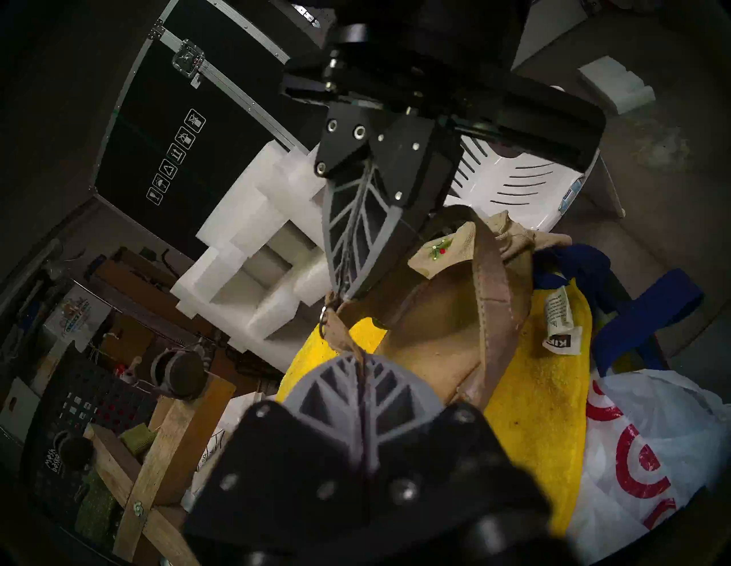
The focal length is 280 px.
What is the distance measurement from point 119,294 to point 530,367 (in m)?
3.017

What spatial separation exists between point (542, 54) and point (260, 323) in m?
3.408

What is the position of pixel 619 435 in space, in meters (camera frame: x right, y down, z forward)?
(0.129, 0.078, 0.110)

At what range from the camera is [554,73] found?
1.895 meters

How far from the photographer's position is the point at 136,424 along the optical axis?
50.6cm

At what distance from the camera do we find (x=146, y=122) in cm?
91.6

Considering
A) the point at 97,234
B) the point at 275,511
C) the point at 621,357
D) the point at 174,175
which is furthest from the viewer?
the point at 97,234

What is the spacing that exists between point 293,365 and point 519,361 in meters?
0.281

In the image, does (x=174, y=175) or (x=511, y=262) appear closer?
(x=511, y=262)

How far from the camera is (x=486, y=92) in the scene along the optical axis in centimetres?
9.1

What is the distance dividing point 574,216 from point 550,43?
249.2cm

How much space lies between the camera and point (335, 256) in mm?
146

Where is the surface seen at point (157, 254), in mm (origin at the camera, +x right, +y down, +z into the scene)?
(-2160, -272, 2702)

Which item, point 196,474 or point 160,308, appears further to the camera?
point 160,308

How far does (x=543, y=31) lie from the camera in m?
2.106

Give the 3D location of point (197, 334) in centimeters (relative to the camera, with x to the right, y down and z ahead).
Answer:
(-140.5, 46.2, 224.7)

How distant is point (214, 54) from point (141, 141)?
48.0 centimetres

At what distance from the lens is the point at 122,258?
241.8 cm

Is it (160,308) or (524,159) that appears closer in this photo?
(524,159)

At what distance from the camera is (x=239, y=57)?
80.1 centimetres

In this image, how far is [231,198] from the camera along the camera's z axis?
1019 mm

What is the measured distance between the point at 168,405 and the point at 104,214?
316.4cm

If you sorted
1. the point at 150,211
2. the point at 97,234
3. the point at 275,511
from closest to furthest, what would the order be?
the point at 275,511 → the point at 150,211 → the point at 97,234
